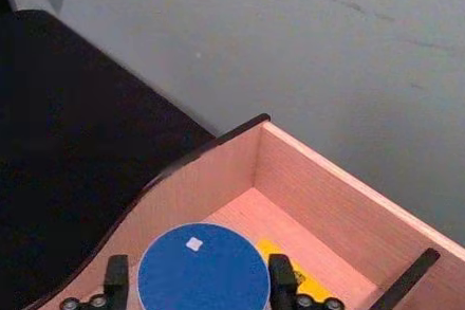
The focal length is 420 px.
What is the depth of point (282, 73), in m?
0.340
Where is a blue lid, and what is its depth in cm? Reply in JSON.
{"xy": [204, 281], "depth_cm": 14.3}
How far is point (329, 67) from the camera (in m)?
0.301
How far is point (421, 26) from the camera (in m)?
0.237
